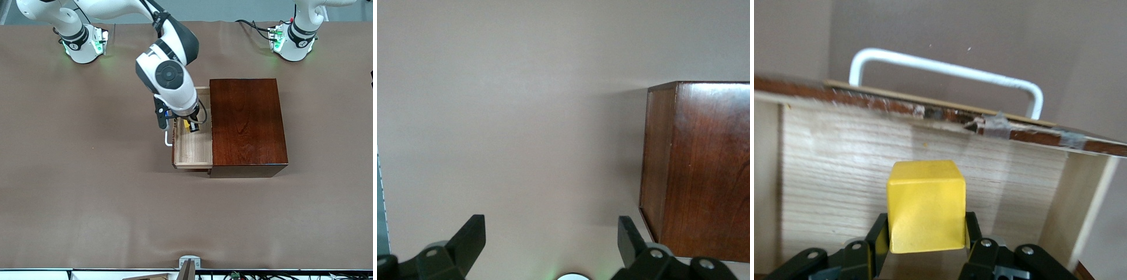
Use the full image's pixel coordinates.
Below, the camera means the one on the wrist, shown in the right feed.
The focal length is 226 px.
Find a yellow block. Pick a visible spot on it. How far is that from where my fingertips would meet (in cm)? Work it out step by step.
Where the fingertips would meet: pixel (927, 223), depth ≈ 16.4 cm
Yellow block: pixel (926, 214), depth ≈ 14.0 cm
Forward = object depth - fingertip depth = 14.0 - 16.4 = -2.4 cm
Right of the fingertips ≈ 0.1 cm
Down from the fingertips ≈ -1.4 cm
Straight-line distance = √(forward² + right² + down²) = √((-2.4)² + 0.1² + (-1.4)²) = 2.8 cm
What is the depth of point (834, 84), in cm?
16.9
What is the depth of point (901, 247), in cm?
14.1
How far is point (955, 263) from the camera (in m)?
0.263
